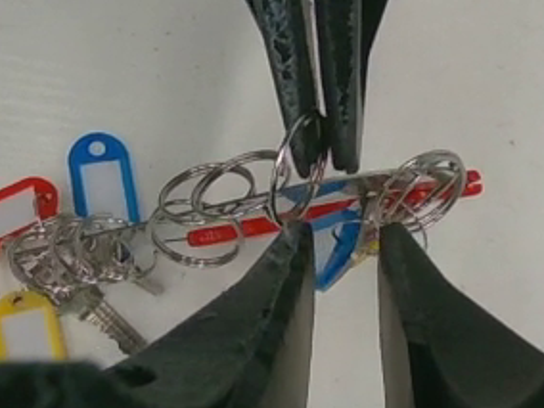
**Question:** On screen, must the blue tag located at column 98, row 173 move down or up to reach the yellow tag located at column 25, row 324?
**Answer:** down

**Question:** Should the blue tag located at column 98, row 173 be slid right or left to be centred horizontally, assuming the camera doesn't move?
**Answer:** right

**Question:** Which horizontal direction should the yellow tag located at column 25, row 324 be moved so that it is in the centre of the image, not off to one side?
**Answer:** right

